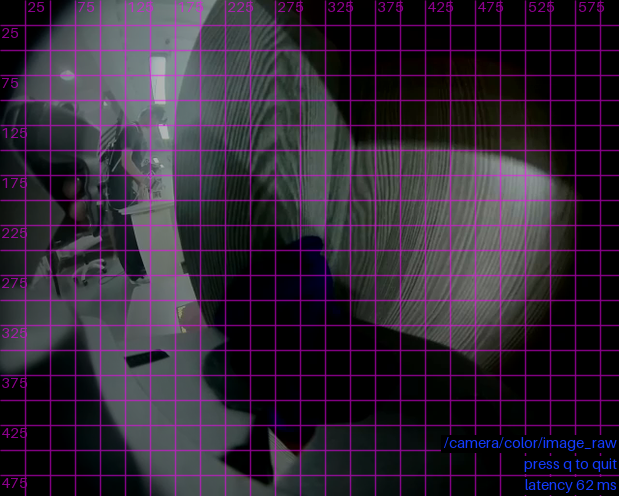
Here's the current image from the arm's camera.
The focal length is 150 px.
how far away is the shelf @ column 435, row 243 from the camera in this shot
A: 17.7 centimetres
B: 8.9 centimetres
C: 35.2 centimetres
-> B
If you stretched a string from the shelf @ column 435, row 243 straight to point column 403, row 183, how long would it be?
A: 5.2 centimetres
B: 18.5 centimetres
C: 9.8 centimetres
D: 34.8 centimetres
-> A
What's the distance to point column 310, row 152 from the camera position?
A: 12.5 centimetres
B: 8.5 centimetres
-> B
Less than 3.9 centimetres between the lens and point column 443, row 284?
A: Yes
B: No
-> B
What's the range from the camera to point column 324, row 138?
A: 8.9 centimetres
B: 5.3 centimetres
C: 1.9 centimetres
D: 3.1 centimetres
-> A
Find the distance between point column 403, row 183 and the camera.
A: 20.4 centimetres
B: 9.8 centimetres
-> B
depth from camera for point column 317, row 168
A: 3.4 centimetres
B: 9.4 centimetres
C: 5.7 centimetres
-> B
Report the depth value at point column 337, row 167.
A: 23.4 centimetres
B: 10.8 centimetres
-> B
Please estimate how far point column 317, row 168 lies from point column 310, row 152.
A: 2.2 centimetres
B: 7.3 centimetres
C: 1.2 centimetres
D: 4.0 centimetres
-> C
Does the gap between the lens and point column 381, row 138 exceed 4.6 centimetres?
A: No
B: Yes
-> B
